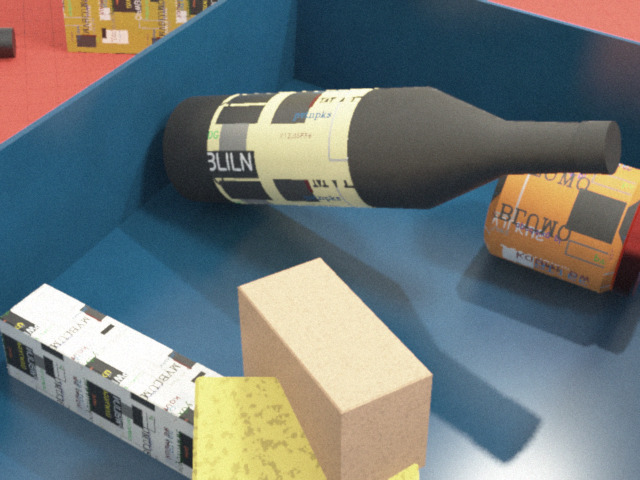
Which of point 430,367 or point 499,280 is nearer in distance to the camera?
point 430,367

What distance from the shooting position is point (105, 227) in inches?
26.99

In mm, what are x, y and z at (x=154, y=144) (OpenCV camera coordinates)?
(-118, -68, 706)

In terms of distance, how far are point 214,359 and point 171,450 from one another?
8.7 centimetres

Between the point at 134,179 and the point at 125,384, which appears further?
the point at 134,179

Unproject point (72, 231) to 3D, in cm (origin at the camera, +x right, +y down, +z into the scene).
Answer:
(-16.2, -0.6, 65.1)

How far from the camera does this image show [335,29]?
83.0 cm

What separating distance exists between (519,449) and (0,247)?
325mm

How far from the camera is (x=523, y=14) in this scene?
74.3 cm

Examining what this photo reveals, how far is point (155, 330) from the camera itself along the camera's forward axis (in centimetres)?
62.1

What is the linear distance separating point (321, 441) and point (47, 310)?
199mm

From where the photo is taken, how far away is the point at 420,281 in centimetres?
67.4

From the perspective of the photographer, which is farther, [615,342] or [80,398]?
[615,342]

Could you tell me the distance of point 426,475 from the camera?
54.6 cm

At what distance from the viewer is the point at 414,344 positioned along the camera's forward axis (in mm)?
626

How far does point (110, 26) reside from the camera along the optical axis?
0.883 metres

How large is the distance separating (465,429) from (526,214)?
15.1 cm

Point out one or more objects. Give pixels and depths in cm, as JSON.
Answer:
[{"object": "bottle", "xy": [365, 148], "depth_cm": 59.8}]
